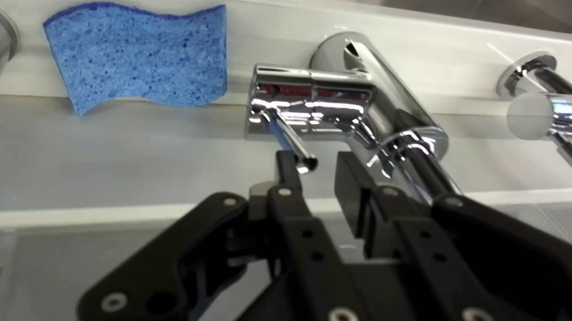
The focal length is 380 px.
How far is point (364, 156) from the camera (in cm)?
23.3
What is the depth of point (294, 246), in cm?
9.2
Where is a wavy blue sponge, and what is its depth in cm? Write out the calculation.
Location: (142, 55)
Edges: (55, 61), (226, 47)
Size in pixels = √((226 − 55)² + (61 − 47)²) = 172 px
Real size ≈ 10.5 cm
Depth = focal length × real size ÷ size in pixels = 380 × 10.5 ÷ 172 = 23.2 cm
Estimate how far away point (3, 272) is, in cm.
18.9
